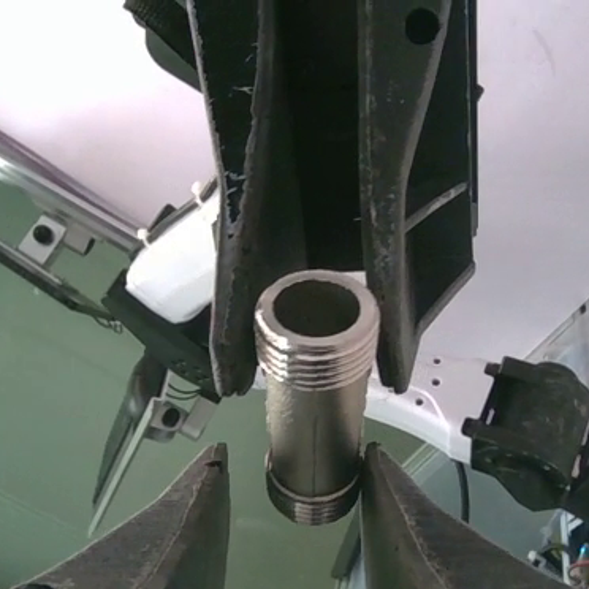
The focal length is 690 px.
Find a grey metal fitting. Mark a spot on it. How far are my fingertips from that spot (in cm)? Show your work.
Where the fingertips would meet: at (296, 458), depth ≈ 14.9 cm
Grey metal fitting: at (314, 396), depth ≈ 11.0 cm
Ahead = object depth − fingertip depth = 11.0 − 14.9 = -3.9 cm
Right of the fingertips ≈ 0.3 cm
Down from the fingertips ≈ -1.4 cm
Distance = √(ahead² + right² + down²) = √((-3.9)² + 0.3² + (-1.4)²) = 4.2 cm
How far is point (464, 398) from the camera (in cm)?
47.3
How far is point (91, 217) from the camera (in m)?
0.811
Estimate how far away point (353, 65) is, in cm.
17.5
